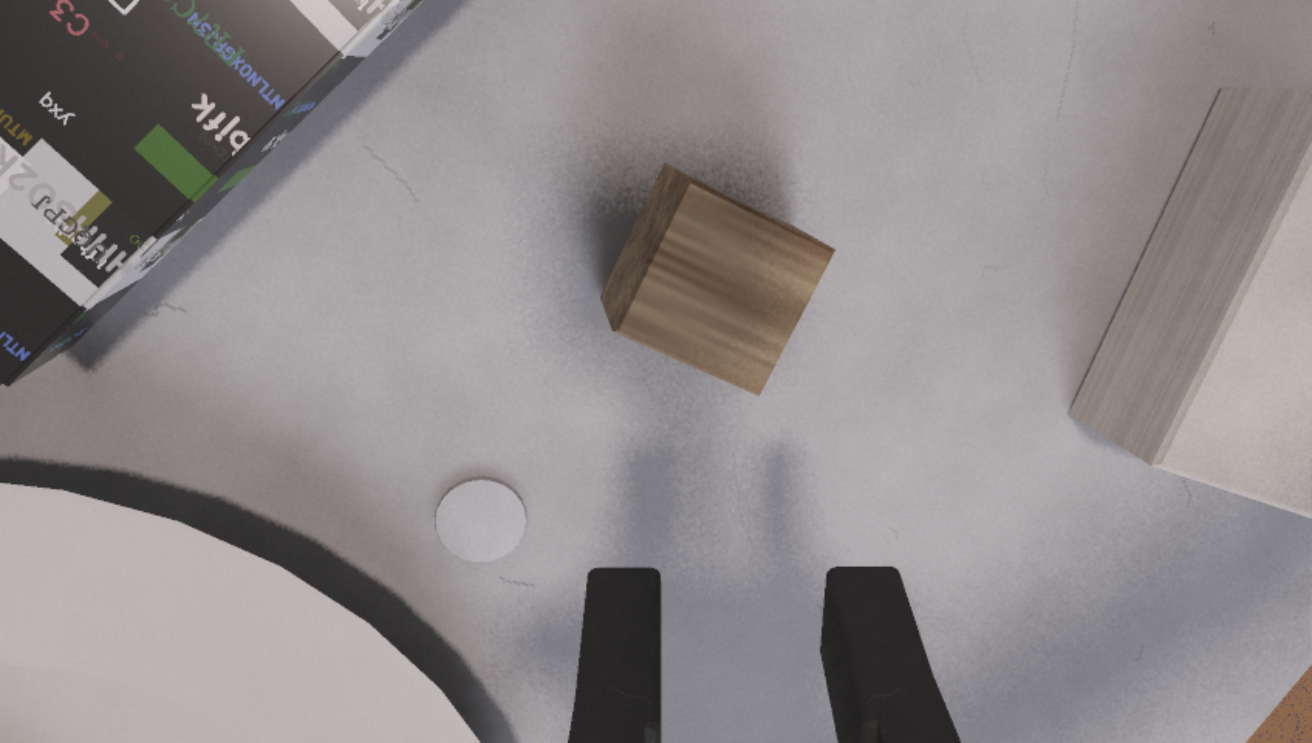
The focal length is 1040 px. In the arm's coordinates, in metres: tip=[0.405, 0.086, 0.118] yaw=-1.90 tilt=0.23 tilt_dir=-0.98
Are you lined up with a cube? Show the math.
Cube: pixel (712, 280)
Spot straight below the gripper: (645, 382)
Error right in the image ≈ 0.010 m
Error up in the image ≈ 0.031 m
Image right, in the arm's axes = (cos(yaw), sin(yaw)) = (cos(-1.90), sin(-1.90)) = (-0.323, -0.946)
Image up, in the arm's axes = (-sin(yaw), cos(yaw)) = (0.946, -0.323)
Move = error right × image right + error up × image up = 0.010 × (-0.323, -0.946) + 0.031 × (0.946, -0.323) = (0.026, -0.019) m
Goal = tip + move = (0.405, 0.086) + (0.026, -0.019) = (0.431, 0.067) m
Length of the move = √(0.026² + (-0.019)²) = 0.032 m
Lined up (within 0.02 m)? 0.032 ≥ 0.02, so no
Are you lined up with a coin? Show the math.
Coin: pixel (480, 519)
Spot straight below the gripper: (645, 382)
Error right in the image ≈ -0.039 m
Error up in the image ≈ -0.030 m
Image right, in the arm's axes = (cos(yaw), sin(yaw)) = (cos(-1.90), sin(-1.90)) = (-0.323, -0.946)
Image up, in the arm's axes = (-sin(yaw), cos(yaw)) = (0.946, -0.323)
Move = error right × image right + error up × image up = -0.039 × (-0.323, -0.946) + (-0.030) × (0.946, -0.323) = (-0.016, 0.047) m
Goal = tip + move = (0.405, 0.086) + (-0.016, 0.047) = (0.389, 0.133) m
Length of the move = √((-0.016)² + 0.047²) = 0.050 m
Lined up (within 0.02 m)? 0.050 ≥ 0.02, so no
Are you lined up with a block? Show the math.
Block: pixel (1223, 313)
Spot straight below the gripper: (645, 382)
Error right in the image ≈ 0.117 m
Error up in the image ≈ 0.020 m
Image right, in the arm's axes = (cos(yaw), sin(yaw)) = (cos(-1.90), sin(-1.90)) = (-0.323, -0.946)
Image up, in the arm's axes = (-sin(yaw), cos(yaw)) = (0.946, -0.323)
Move = error right × image right + error up × image up = 0.117 × (-0.323, -0.946) + 0.020 × (0.946, -0.323) = (-0.019, -0.117) m
Goal = tip + move = (0.405, 0.086) + (-0.019, -0.117) = (0.386, -0.031) m
Length of the move = √((-0.019)² + (-0.117)²) = 0.119 m
Lined up (within 0.02 m)? 0.119 ≥ 0.02, so no
